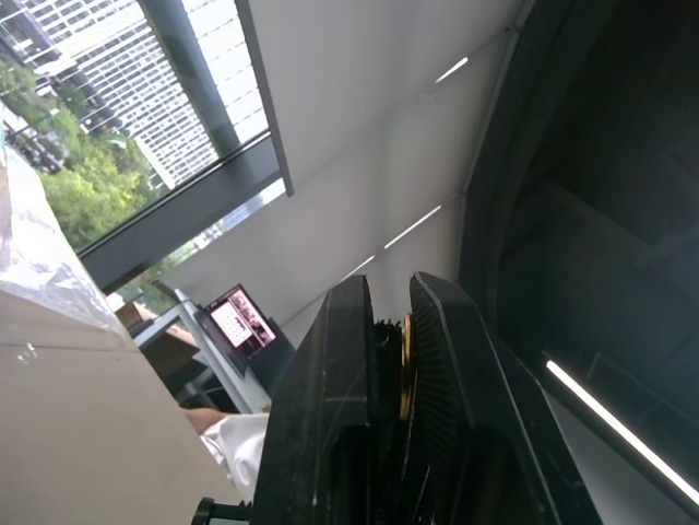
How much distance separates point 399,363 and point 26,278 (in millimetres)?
494

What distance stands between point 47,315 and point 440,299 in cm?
50.4

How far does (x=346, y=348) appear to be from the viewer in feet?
0.223

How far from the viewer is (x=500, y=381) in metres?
0.063

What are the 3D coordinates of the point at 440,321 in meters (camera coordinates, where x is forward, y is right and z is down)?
(0.072, 0.015, 0.010)

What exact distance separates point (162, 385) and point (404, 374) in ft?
2.283

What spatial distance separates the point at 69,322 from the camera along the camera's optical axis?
0.484 metres

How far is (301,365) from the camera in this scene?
0.227 ft

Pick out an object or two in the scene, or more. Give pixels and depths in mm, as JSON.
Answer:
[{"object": "coin", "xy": [404, 366], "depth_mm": 81}]

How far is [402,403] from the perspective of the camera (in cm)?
7.9

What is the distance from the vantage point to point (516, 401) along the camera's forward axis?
61 mm

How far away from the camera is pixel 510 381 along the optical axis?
6.3 cm

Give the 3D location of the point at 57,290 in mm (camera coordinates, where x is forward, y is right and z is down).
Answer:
(490, -335, 31)

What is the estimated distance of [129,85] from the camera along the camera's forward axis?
1712 millimetres
